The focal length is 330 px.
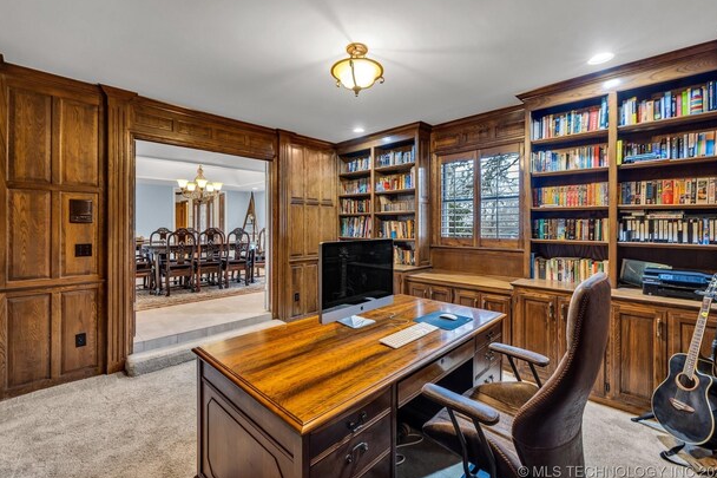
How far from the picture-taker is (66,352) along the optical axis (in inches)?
113

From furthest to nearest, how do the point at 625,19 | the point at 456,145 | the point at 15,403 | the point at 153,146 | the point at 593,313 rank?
the point at 153,146 → the point at 456,145 → the point at 15,403 → the point at 625,19 → the point at 593,313

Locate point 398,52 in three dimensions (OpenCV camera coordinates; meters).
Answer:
(0.28, -1.33, 2.36)

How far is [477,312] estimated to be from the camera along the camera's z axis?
2.33m

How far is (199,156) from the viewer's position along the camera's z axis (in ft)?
18.5

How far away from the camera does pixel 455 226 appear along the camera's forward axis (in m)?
3.98

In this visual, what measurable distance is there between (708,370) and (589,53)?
219 centimetres

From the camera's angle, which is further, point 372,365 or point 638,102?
point 638,102

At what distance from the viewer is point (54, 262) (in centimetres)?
280

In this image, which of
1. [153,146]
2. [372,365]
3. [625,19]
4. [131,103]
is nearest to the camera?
[372,365]

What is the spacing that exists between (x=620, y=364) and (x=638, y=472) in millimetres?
797

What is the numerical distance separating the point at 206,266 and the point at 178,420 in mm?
4066

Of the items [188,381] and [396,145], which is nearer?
[188,381]

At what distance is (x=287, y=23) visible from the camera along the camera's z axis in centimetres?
201

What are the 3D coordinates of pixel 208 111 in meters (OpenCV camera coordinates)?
(-1.64, -1.39, 3.60)

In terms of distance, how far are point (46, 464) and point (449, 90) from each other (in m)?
3.90

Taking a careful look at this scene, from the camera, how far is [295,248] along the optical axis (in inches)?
179

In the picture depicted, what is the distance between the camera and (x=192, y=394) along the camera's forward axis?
2.74m

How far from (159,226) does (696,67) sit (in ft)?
35.9

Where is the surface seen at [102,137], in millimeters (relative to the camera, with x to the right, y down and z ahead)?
(-2344, -929, 3008)

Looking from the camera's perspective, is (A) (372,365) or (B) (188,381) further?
(B) (188,381)

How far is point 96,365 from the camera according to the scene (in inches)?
119

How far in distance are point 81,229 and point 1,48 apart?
140 cm
